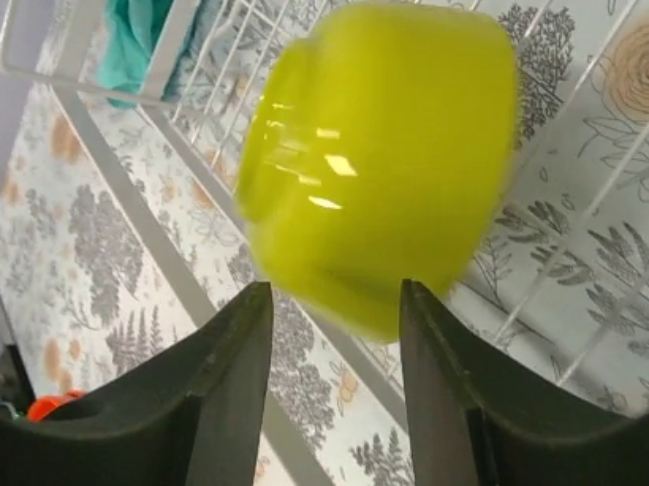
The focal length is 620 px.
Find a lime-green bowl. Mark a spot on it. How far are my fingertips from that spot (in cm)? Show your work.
Where the fingertips would meet: at (335, 296), depth ≈ 14.9 cm
Lime-green bowl: at (374, 173), depth ≈ 15.3 cm
Forward = object depth - fingertip depth = 15.3 - 14.9 = 0.4 cm
Right of the fingertips ≈ 1.0 cm
Down from the fingertips ≈ -3.0 cm
Distance = √(forward² + right² + down²) = √(0.4² + 1.0² + (-3.0)²) = 3.2 cm
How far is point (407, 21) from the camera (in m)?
0.170
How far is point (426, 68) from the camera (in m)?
0.159
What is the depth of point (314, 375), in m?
0.338
